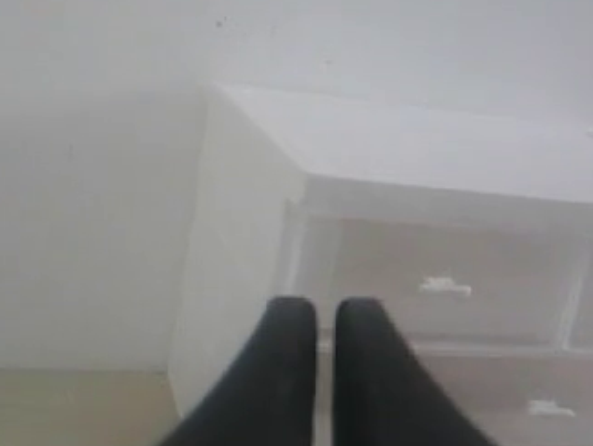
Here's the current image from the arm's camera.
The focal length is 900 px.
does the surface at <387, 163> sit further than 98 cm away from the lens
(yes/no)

no

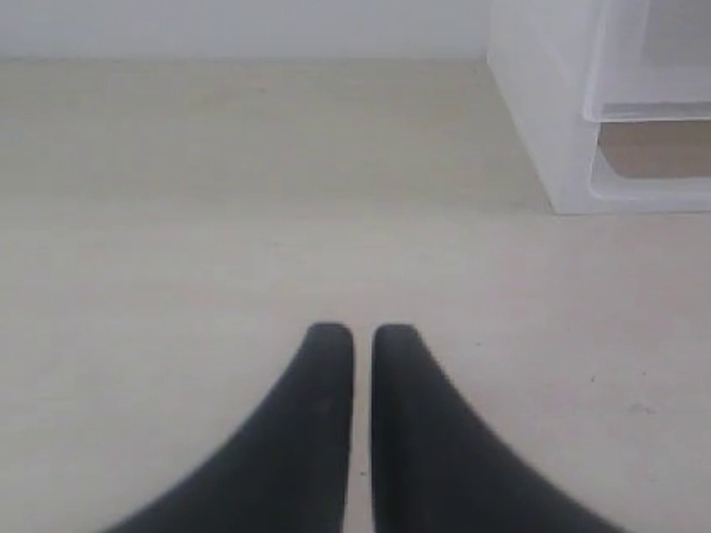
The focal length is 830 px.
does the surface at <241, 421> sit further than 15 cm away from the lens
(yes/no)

yes

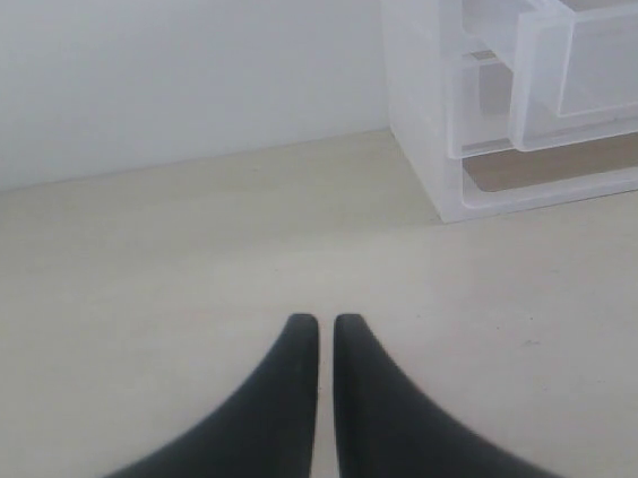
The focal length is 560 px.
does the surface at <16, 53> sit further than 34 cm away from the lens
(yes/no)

yes

